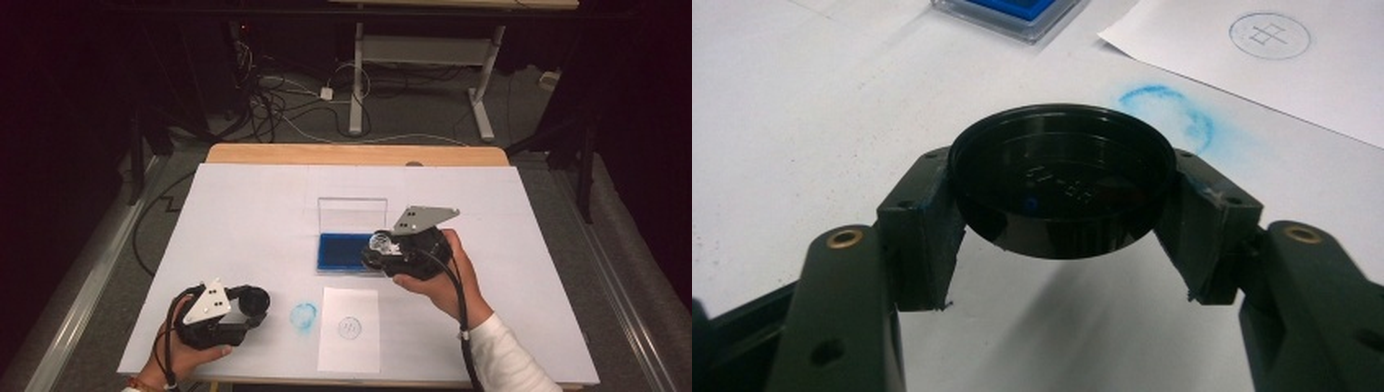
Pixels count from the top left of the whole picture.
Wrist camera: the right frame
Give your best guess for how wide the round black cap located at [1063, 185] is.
4.9 cm.

